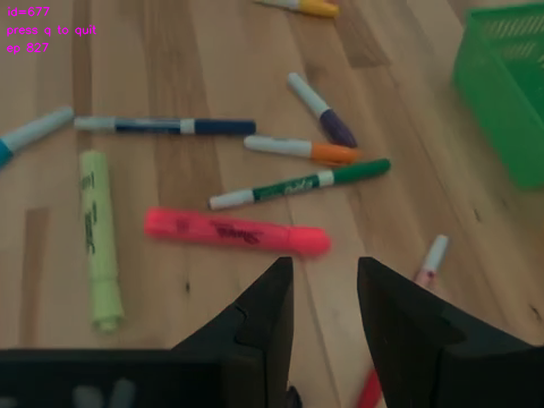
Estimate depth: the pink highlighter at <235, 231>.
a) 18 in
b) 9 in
b
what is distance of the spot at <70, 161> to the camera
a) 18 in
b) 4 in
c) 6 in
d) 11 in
d
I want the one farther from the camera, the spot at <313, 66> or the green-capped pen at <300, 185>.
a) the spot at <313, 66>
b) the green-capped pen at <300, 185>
a
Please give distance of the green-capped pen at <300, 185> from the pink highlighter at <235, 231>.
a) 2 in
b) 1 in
a
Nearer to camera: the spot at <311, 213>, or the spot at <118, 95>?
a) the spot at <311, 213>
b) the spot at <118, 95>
a
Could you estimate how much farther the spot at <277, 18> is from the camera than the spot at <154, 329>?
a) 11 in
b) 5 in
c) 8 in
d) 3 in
b
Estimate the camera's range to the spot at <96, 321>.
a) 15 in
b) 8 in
b
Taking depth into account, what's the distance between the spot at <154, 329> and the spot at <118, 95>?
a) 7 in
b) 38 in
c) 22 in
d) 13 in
a
